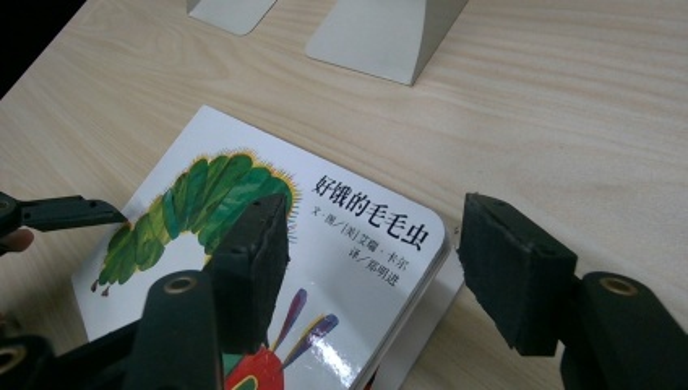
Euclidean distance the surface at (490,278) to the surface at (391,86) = 0.134 m
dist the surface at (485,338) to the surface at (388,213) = 0.058 m
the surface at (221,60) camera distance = 0.259 m
